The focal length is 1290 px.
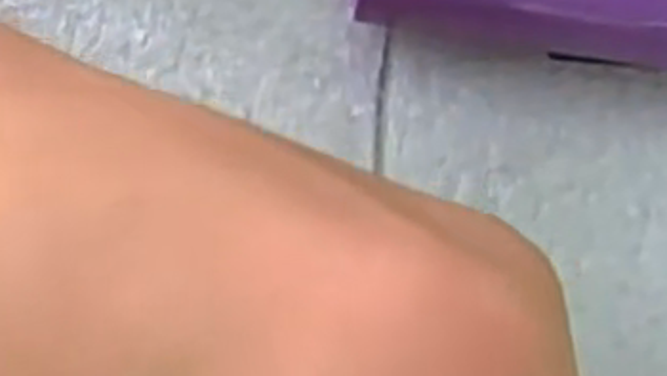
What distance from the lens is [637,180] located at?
201 mm

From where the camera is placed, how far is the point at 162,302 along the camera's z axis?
0.368 feet

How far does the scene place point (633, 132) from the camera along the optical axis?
204mm

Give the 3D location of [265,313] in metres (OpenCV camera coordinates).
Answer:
(-0.006, 0.011, 0.110)

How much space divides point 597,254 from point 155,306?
0.101 m

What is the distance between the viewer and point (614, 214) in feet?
0.652

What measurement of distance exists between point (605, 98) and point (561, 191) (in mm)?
18

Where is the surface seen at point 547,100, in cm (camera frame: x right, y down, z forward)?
(3.4, -1.4, 20.3)

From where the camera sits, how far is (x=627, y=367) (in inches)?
7.58

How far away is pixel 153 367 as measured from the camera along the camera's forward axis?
111mm

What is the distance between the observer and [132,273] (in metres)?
0.114

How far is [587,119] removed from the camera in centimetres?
20.3

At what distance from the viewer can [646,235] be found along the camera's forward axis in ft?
0.649

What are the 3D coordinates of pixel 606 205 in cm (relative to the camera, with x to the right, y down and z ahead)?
(4.2, 0.3, 19.9)
